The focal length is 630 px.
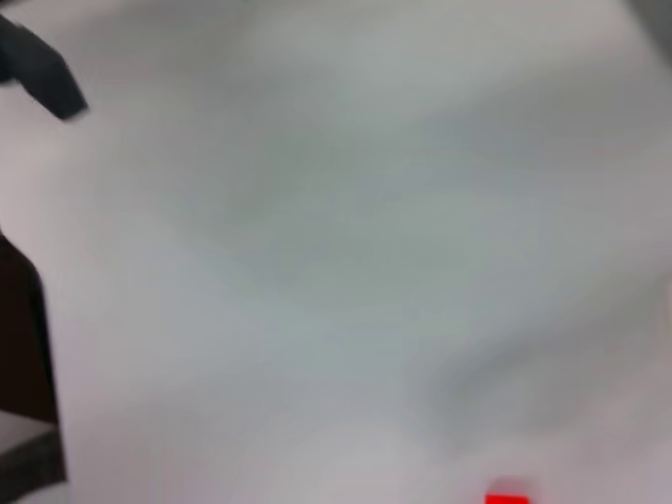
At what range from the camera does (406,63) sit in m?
0.34

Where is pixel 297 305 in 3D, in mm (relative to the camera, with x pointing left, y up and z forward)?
(21, -23, 293)

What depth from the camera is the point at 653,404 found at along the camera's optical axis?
0.24m

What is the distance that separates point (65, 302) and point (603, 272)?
253 mm

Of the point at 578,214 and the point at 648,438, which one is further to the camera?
the point at 578,214

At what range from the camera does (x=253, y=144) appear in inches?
13.21

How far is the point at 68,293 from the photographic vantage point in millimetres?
321

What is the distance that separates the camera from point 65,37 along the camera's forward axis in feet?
1.31

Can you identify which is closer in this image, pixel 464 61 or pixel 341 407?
pixel 341 407

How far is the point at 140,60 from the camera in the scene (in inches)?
14.86

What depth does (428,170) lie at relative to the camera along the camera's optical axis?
307 mm

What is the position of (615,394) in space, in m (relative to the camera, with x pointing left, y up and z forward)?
(-0.106, -0.055, 0.250)

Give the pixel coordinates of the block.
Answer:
(505, 500)

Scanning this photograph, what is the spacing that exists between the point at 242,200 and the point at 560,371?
17.1 cm

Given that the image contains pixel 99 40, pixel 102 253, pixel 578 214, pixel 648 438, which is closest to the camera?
pixel 648 438

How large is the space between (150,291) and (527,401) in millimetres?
182

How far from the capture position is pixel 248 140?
0.34 m

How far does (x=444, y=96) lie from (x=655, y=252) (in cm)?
12.4
